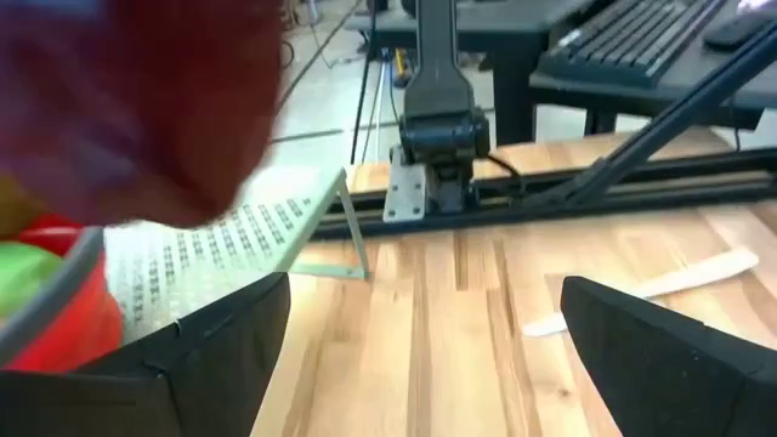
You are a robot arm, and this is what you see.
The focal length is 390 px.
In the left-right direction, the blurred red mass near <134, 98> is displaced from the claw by 0.06 m left.
